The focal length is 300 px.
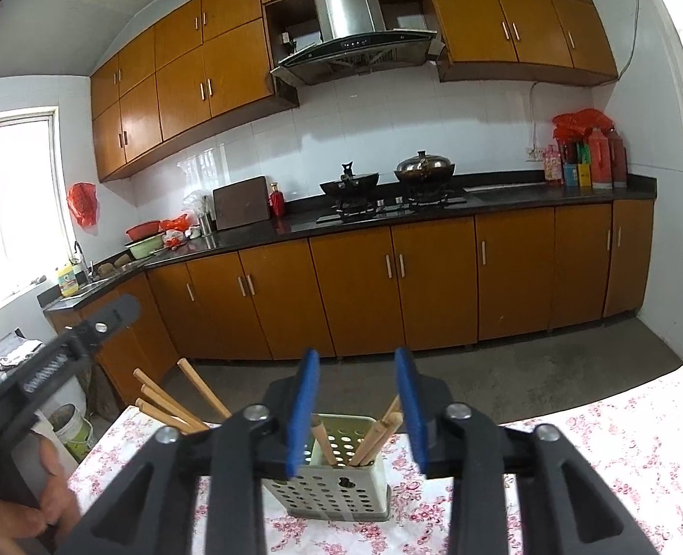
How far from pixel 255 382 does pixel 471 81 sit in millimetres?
2171

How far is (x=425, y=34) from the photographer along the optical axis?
1024 mm

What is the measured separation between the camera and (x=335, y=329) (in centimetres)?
151.7

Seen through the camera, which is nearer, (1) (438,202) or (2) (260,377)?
(1) (438,202)

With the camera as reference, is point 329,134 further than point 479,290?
Yes

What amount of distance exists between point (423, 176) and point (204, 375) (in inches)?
66.88

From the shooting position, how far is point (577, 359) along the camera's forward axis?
3.668ft

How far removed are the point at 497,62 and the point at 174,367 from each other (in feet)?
8.701

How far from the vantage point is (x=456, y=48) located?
42.56 inches

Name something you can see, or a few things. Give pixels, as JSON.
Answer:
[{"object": "floral tablecloth", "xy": [629, 463]}]

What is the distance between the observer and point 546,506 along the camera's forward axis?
0.043m

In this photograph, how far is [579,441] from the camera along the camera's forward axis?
0.270 meters

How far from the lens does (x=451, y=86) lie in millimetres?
1454

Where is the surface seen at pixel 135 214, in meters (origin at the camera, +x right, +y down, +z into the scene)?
(-1.776, -0.538, 2.119)

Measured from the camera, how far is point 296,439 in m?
0.077

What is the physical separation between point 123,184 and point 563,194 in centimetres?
304.8

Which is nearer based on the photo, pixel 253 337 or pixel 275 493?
pixel 275 493

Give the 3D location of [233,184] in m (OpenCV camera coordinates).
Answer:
(-0.723, -0.613, 1.857)
